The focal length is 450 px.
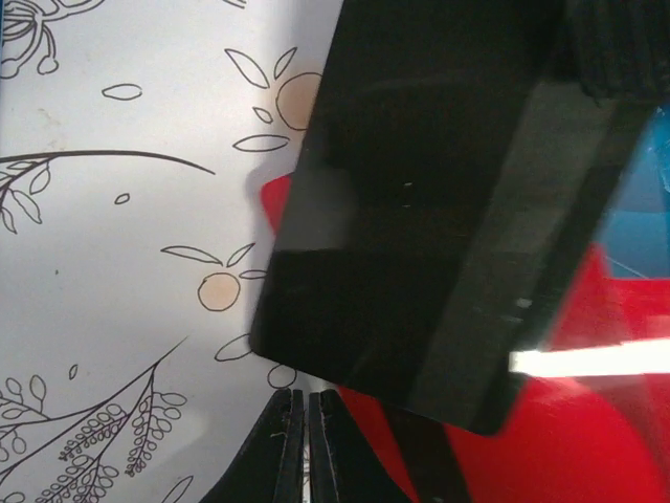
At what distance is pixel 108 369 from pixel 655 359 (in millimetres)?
119

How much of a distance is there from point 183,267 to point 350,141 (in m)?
0.04

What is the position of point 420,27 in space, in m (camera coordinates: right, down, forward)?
(0.015, -0.039, 0.080)

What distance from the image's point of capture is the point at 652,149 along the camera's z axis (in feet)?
0.37

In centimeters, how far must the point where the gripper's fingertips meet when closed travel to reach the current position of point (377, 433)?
1.7

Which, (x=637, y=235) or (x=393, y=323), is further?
(x=637, y=235)

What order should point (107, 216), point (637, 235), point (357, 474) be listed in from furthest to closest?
point (637, 235), point (107, 216), point (357, 474)

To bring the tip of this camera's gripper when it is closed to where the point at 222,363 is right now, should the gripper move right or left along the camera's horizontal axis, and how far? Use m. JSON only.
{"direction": "left", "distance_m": 0.017}

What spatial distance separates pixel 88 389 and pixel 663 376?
4.94 inches

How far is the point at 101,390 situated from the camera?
0.276 ft

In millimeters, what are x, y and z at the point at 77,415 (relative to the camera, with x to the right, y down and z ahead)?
(-50, 32, 83)

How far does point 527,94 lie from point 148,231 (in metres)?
0.07

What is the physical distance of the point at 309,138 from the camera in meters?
0.09

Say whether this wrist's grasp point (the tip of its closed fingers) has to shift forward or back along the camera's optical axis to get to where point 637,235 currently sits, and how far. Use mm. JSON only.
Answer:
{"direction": "forward", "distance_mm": 18}

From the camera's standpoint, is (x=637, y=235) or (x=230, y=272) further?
(x=637, y=235)

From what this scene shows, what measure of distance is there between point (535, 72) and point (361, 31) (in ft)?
0.10

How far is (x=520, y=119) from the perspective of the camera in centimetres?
7.8

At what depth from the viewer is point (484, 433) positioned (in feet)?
0.32

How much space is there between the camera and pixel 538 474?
0.10 m

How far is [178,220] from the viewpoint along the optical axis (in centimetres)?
8.6

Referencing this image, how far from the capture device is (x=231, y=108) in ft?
0.29

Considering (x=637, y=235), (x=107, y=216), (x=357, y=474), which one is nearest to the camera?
(x=357, y=474)

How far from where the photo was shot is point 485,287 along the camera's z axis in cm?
8.7

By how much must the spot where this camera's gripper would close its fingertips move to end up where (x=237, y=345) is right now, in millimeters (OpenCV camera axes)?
(-14, -15, -3)

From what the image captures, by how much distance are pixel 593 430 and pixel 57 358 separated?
113 millimetres

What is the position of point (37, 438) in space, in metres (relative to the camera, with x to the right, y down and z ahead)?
(-0.057, 0.036, 0.081)
